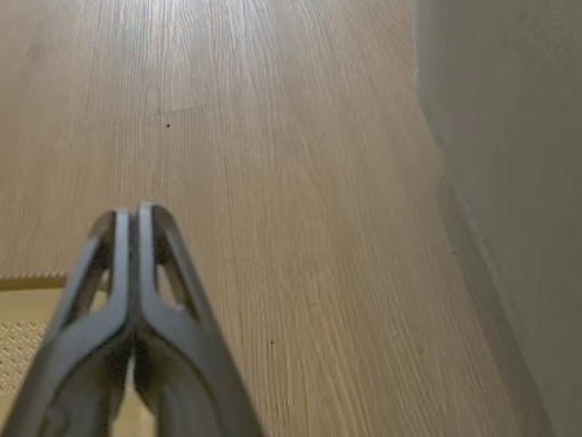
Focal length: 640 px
Q1. I'm checking: the spot at pixel (191, 91) further than 100 centimeters from the camera? Return a boolean.
A1. false

Q2. The spot at pixel (524, 131) and the spot at pixel (294, 104): which one is nearer to the camera?
A2. the spot at pixel (524, 131)

Q3. Of the two, the spot at pixel (170, 112) and the spot at pixel (510, 99), which one is farther back?
A3. the spot at pixel (170, 112)

Q4. Checking: how far is the spot at pixel (510, 99) from the spot at pixel (302, 44)? Use centimeters.
A4. around 50 centimeters

